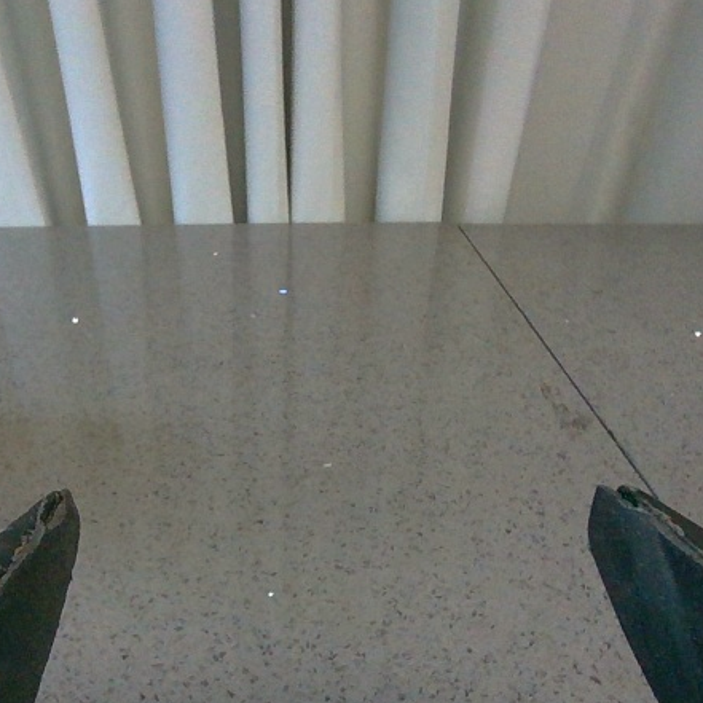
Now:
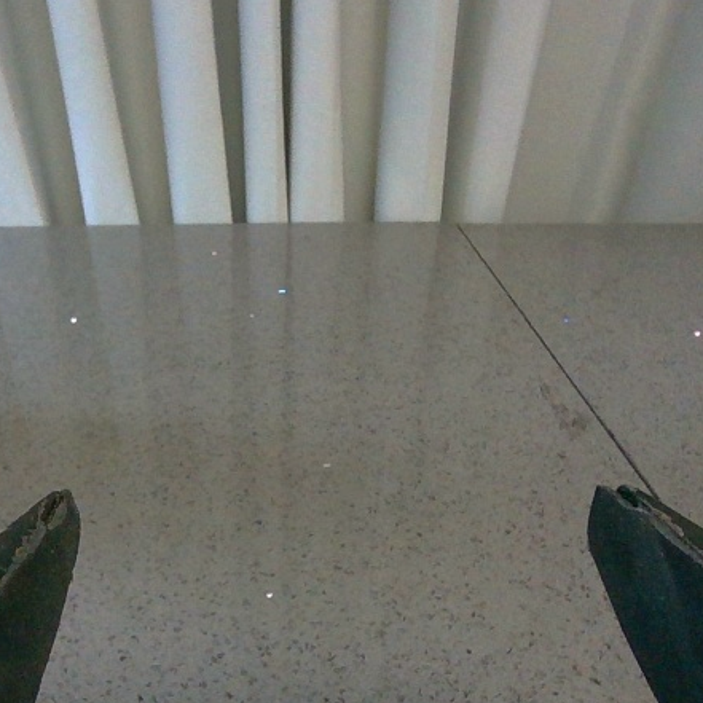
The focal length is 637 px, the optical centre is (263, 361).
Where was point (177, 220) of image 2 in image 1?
[178, 221]
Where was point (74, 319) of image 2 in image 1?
[75, 319]
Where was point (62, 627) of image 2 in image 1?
[64, 626]
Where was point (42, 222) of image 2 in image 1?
[43, 223]
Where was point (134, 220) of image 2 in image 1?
[135, 221]
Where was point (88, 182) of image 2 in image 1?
[89, 182]
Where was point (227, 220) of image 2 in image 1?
[228, 221]
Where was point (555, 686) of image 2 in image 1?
[556, 685]
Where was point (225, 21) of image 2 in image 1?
[226, 22]
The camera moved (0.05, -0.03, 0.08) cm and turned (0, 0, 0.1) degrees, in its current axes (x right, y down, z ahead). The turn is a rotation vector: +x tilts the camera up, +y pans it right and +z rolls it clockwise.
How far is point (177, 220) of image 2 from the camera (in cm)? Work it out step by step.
Same point in image 1: (178, 221)
Lens distortion: small
With the camera's turn undone = (178, 221) rotated by (0, 0, -0.1) degrees = (178, 221)
Parallax in x = 178 - 177 = 1 px, too small to triangulate
Depth: about 72.9 cm
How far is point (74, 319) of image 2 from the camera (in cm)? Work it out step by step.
Same point in image 1: (75, 319)
Lens distortion: small
With the camera's turn undone = (75, 319) rotated by (0, 0, -0.1) degrees = (75, 319)
Parallax in x = 75 - 74 = 1 px, too small to triangulate
Depth: about 51.5 cm
